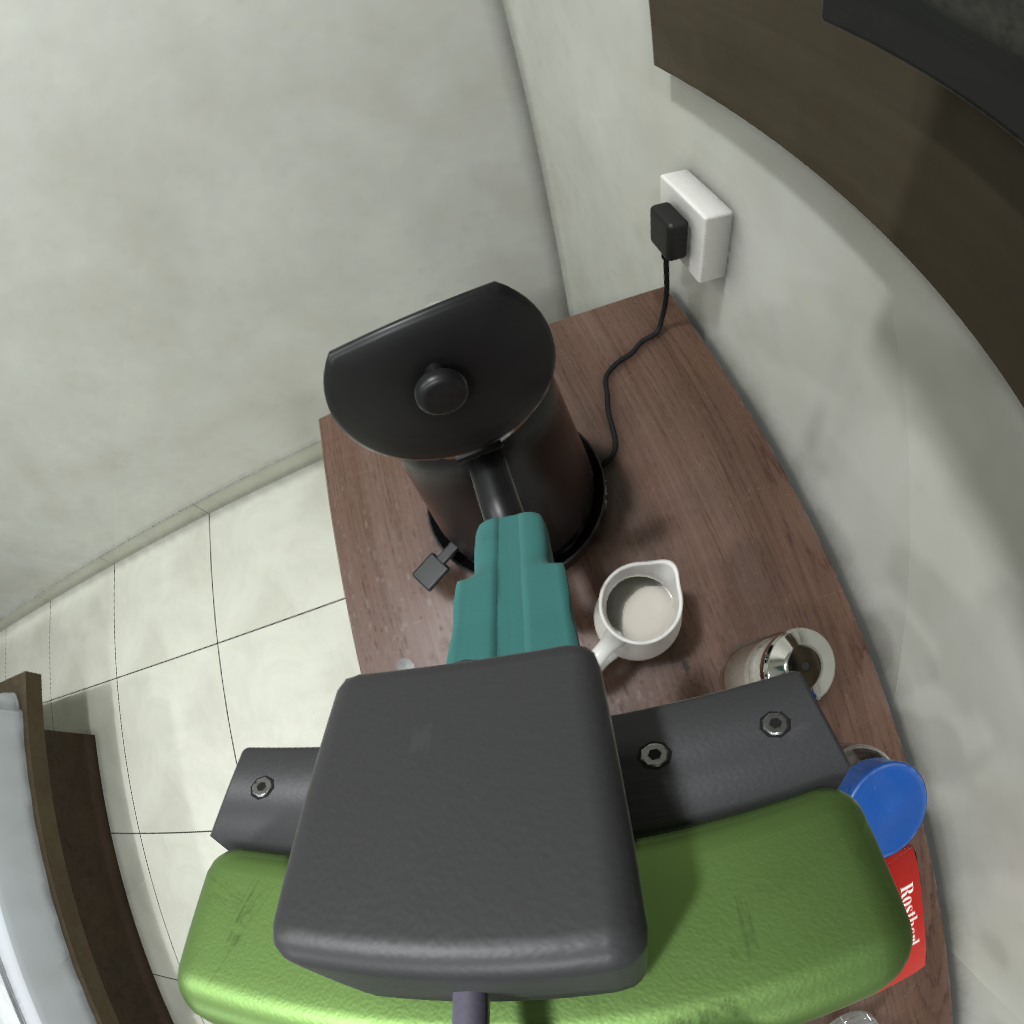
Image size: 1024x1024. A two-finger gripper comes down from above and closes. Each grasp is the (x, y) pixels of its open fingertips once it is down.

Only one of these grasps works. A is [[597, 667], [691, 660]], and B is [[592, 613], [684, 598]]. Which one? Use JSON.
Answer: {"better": "B", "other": "slips"}

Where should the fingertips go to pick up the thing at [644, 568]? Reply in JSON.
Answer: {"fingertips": [[586, 598], [690, 619]]}

